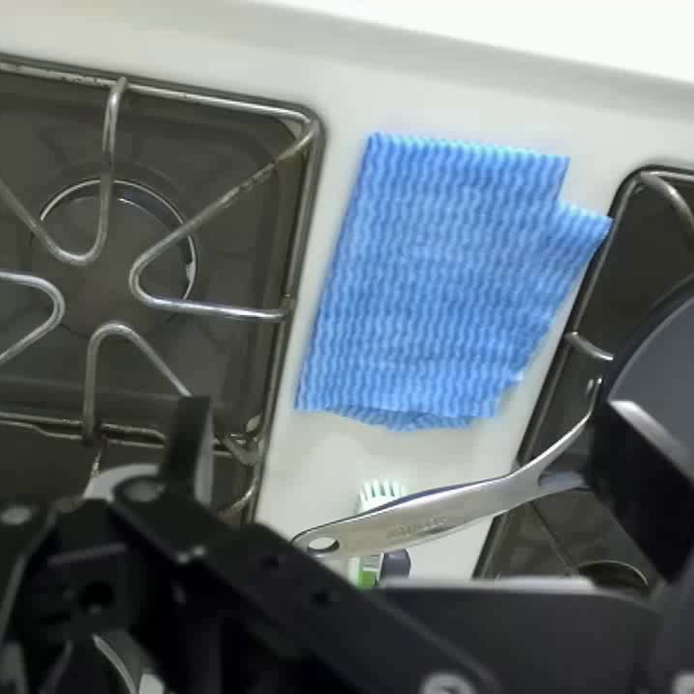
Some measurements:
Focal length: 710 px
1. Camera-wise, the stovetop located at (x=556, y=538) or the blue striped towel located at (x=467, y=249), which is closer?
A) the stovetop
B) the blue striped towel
B) the blue striped towel
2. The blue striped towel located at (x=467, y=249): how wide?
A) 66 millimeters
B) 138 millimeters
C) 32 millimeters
B) 138 millimeters
